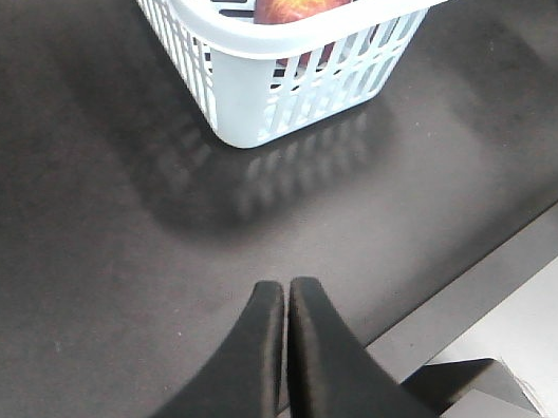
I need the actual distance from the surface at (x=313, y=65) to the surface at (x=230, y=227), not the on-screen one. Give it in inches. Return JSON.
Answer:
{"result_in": 4.9}
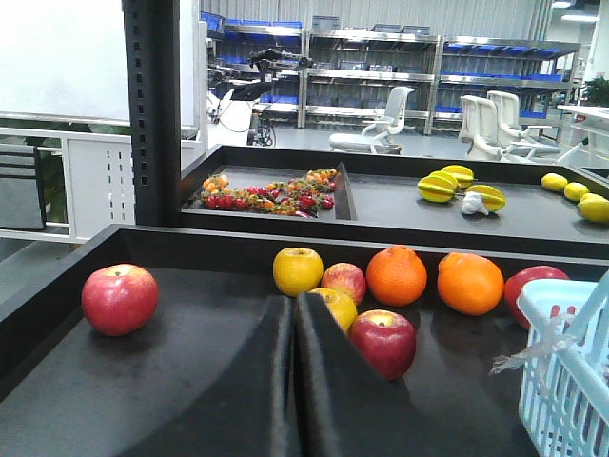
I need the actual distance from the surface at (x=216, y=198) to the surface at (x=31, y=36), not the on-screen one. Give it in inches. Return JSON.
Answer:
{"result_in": 32.7}
